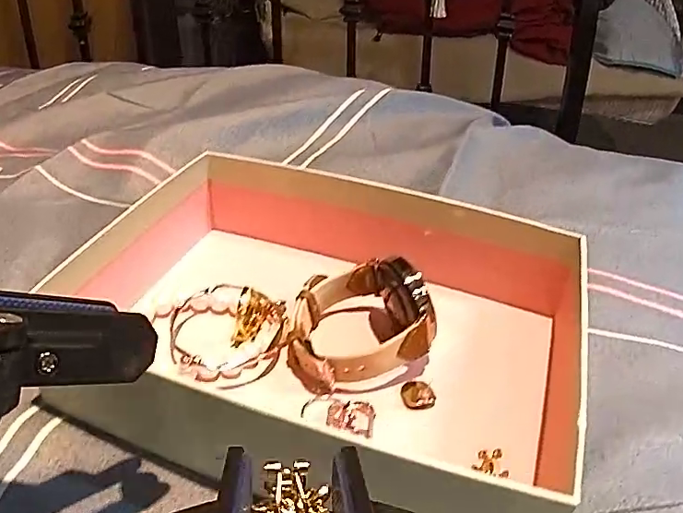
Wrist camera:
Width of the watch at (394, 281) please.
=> 6.1 cm
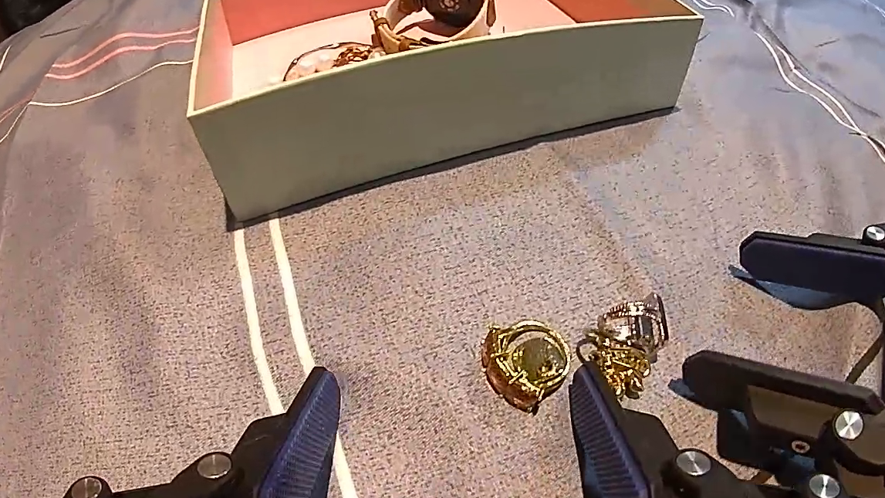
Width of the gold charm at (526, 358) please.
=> 2.4 cm
